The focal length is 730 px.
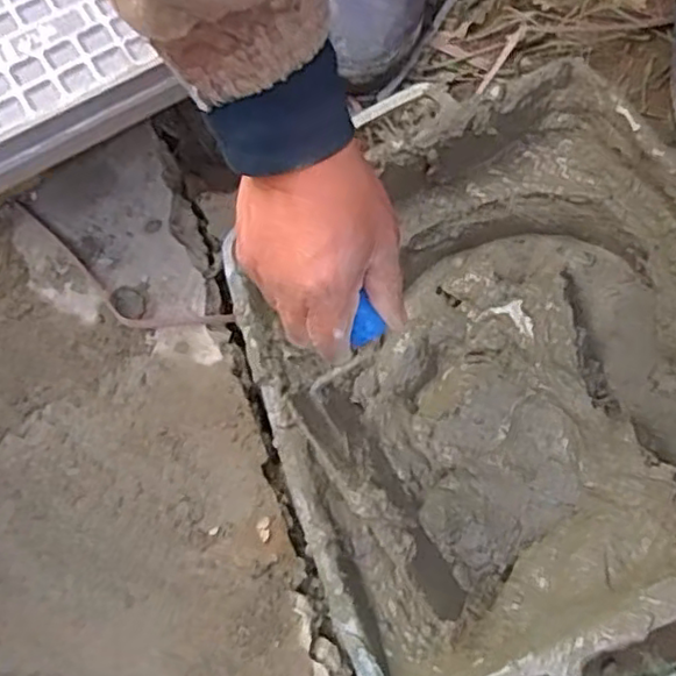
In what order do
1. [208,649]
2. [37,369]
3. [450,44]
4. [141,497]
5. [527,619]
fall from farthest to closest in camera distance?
1. [450,44]
2. [37,369]
3. [141,497]
4. [208,649]
5. [527,619]

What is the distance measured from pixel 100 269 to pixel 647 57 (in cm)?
52.2

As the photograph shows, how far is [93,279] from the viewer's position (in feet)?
2.135

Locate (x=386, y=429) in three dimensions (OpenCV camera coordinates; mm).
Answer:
(40, 72, 562)

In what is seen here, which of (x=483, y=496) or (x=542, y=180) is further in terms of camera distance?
(x=542, y=180)

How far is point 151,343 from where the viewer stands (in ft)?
2.031

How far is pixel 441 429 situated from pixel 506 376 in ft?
0.216

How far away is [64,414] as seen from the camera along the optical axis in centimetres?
60.5

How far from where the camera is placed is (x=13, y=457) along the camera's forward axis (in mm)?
599

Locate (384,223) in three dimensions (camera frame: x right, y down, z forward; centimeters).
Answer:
(2.8, -6.4, 41.7)

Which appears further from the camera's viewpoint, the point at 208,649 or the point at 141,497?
the point at 141,497

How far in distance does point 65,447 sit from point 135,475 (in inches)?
2.44

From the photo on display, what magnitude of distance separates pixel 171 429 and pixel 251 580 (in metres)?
0.136

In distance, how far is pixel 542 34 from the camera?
2.229ft

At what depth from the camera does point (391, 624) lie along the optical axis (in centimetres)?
46.5

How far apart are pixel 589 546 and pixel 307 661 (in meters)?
0.208

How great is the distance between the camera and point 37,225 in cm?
67.6

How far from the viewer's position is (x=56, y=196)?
68.7 cm

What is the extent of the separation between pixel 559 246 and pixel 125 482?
0.397 metres

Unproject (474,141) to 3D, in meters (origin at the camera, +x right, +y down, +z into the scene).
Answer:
(0.119, -0.168, 0.624)

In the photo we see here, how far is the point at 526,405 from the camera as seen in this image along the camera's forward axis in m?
0.544

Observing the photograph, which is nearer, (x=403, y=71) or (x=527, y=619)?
(x=527, y=619)

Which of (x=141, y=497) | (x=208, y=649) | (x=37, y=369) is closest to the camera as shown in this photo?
(x=208, y=649)
